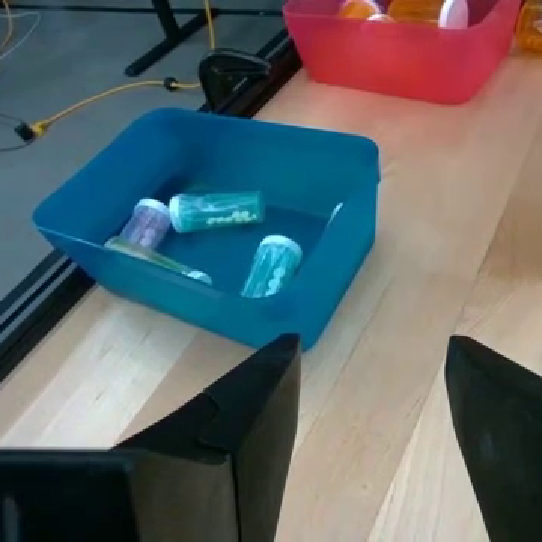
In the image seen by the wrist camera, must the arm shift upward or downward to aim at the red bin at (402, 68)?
up
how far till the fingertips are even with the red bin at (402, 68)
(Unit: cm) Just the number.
35.3
